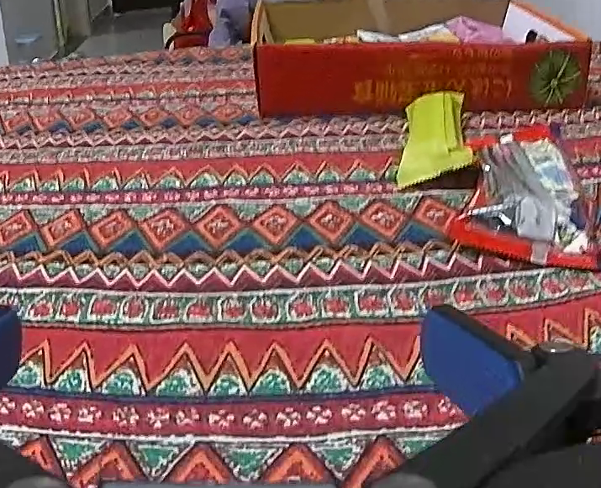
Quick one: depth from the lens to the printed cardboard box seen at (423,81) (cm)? About 55.0 centimetres.
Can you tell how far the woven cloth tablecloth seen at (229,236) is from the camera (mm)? About 397 millimetres.
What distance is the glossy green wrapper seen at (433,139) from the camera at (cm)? About 44.0 centimetres.
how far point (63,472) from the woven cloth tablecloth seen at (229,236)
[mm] About 198 millimetres.
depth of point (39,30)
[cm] About 309.5 centimetres.
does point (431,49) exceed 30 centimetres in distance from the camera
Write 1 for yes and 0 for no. 1
